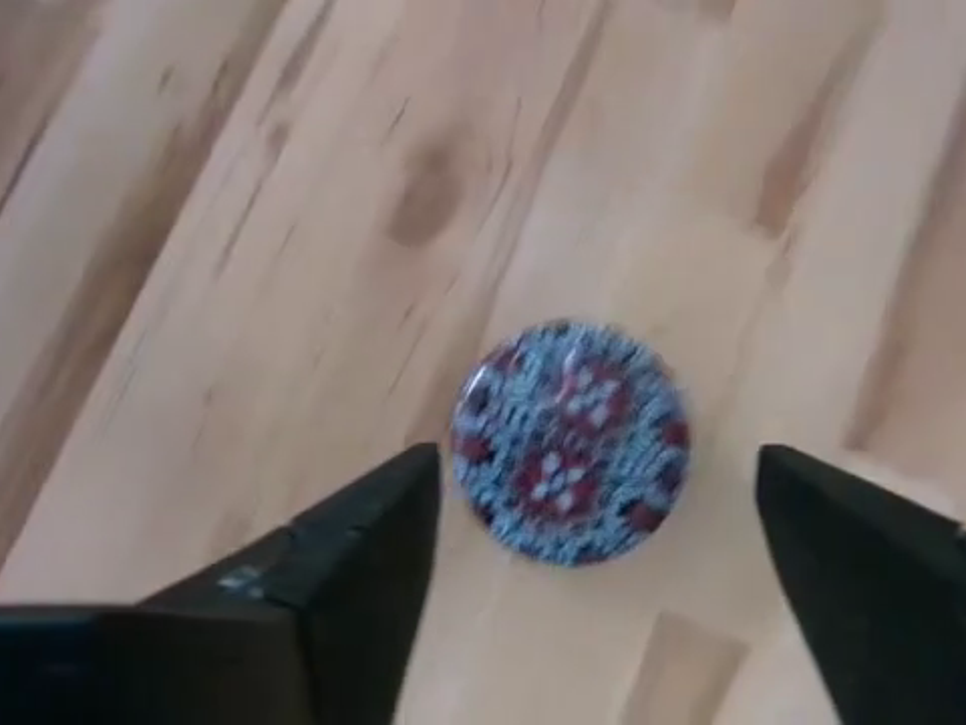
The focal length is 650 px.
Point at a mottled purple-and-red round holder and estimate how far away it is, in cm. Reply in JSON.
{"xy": [570, 442], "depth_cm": 16.1}
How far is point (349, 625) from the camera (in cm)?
6.9
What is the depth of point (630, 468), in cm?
16.2
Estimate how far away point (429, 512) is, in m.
0.097
